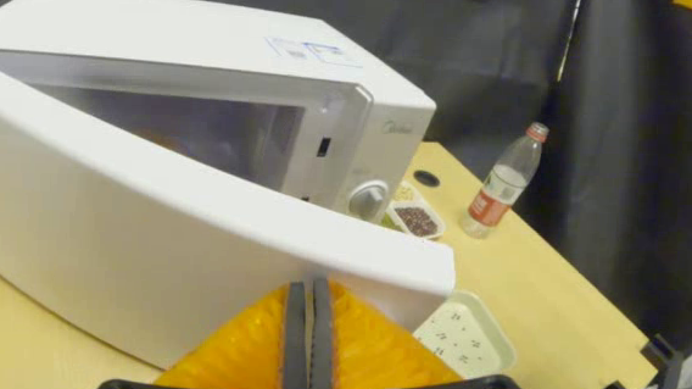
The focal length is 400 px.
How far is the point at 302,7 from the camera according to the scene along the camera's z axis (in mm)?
615

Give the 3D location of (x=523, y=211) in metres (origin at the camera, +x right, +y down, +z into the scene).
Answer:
(0.541, 0.083, 1.114)

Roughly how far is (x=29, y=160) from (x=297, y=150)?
0.252 meters

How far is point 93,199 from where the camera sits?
5.77 inches

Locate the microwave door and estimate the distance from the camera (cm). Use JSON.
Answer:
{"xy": [161, 215], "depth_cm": 14.7}

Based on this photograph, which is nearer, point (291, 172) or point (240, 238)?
point (240, 238)

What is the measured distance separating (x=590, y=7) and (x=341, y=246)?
3.540ft

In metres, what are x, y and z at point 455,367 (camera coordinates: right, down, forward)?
(0.132, 0.243, 0.417)

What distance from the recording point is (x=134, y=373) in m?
0.294

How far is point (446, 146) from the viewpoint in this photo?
0.996 meters

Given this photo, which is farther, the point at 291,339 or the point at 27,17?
the point at 27,17

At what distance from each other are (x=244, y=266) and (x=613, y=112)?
1008 mm

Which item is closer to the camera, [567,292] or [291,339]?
[291,339]

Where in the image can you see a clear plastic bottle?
[502, 193]

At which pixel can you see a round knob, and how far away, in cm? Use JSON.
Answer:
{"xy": [366, 198], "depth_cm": 41.5}

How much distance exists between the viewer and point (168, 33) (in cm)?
29.2

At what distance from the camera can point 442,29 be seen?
0.777m

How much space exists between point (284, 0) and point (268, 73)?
0.411 meters

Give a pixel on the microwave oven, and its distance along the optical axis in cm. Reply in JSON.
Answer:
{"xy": [210, 56], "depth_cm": 27.4}

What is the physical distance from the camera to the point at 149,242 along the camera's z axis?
0.157 m

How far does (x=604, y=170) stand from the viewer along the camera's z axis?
88.8 cm
